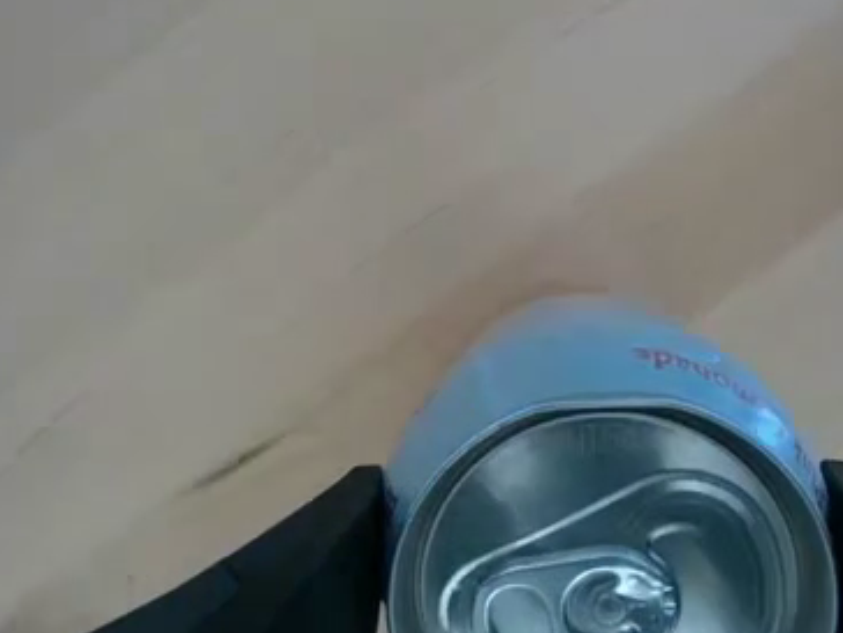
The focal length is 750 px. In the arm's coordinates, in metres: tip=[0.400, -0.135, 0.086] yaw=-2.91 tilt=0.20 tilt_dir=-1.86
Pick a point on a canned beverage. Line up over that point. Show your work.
Canned beverage: at (614, 592)
Where the gripper would land: (573, 500)
Offset right in the image ≈ 0.002 m
Offset up in the image ≈ -0.006 m
Image right, in the arm's axes = (cos(yaw), sin(yaw)) = (cos(-2.91), sin(-2.91)) = (-0.973, -0.230)
Image up, in the arm's axes = (-sin(yaw), cos(yaw)) = (0.230, -0.973)
Move = offset right × image right + offset up × image up = 0.002 × (-0.973, -0.230) + (-0.006) × (0.230, -0.973) = (-0.003, 0.005) m
Target = tip + move = (0.400, -0.135) + (-0.003, 0.005) = (0.397, -0.130) m
Distance to move = √((-0.003)² + 0.005²) = 0.006 m
Lined up before moving (within 0.02 m)? 0.006 < 0.02, so yes
